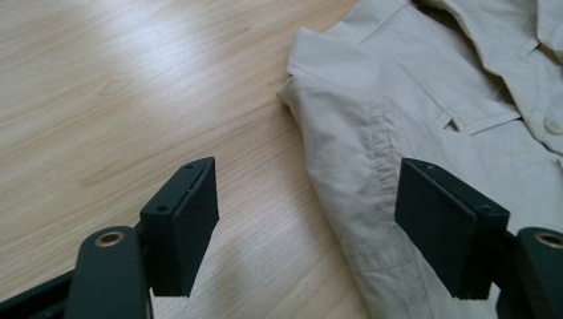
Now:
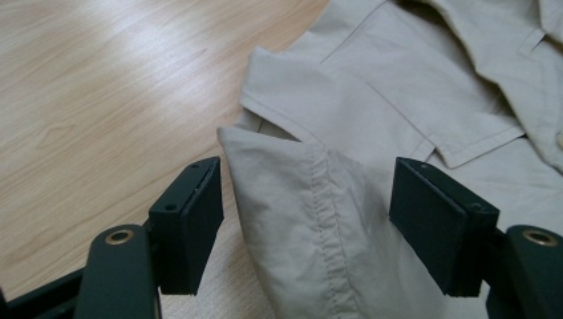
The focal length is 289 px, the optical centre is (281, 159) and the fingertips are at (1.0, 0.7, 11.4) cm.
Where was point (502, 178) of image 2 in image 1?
[503, 147]
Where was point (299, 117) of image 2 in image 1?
[344, 83]
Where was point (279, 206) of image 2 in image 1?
[342, 138]
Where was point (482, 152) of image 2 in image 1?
[488, 126]
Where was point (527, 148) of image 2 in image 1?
[522, 127]
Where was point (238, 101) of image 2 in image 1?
[284, 71]
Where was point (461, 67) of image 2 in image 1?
[470, 63]
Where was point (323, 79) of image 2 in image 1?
[363, 56]
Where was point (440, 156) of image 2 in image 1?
[454, 126]
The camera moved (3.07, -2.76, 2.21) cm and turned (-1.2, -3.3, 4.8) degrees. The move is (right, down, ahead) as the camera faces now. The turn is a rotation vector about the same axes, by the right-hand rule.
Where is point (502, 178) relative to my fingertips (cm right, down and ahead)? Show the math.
Same point in image 1: (503, 147)
Lens distortion: small
Without the rotation = (503, 147) rotated by (1.2, 3.3, -4.8) degrees = (529, 120)
Parallax in y = 120 - 178 = -58 px
Pixels from centre = 120 - 159 = -39 px
Depth = (focal length · move down - pixels from centre · move ahead) / parallax = (289 · (-2.76) - (-39) · 2.21) / (-58) = (-797.64 - (-86.19)) / (-58) = -711.45 / (-58) = 12.3 cm
Right of the camera = (x - centre x) · depth / focal length = (502 - 281) · 12.3 / 289 = 9.4 cm
Down from the camera = (y - centre y) · depth / focal length = (178 - 159) · 12.3 / 289 = 0.8 cm
Offset = (right, down, depth) - fingertips = (9.4, 0.8, 12.3) - (1.0, 0.7, 11.4) = (8.4, 0.1, 0.9) cm
Between the fingers? no
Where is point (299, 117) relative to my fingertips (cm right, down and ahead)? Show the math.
Same point in image 1: (344, 83)
Lens distortion: small
Without the rotation = (344, 83) rotated by (1.2, 3.3, -4.8) degrees = (355, 70)
Parallax in x = 355 - 299 = 56 px
Pixels from centre = 355 - 281 = 74 px
Depth = (focal length · move right - pixels from centre · move ahead) / parallax = (289 · 3.07 - 74 · 2.21) / 56 = (887.23 - 163.54) / 56 = 723.69 / 56 = 12.9 cm
Right of the camera = (x - centre x) · depth / focal length = (299 - 281) · 12.9 / 289 = 0.8 cm
Down from the camera = (y - centre y) · depth / focal length = (117 - 159) · 12.9 / 289 = -1.9 cm
Offset = (right, down, depth) - fingertips = (0.8, -1.9, 12.9) - (1.0, 0.7, 11.4) = (-0.2, -2.6, 1.5) cm
Between the fingers? no
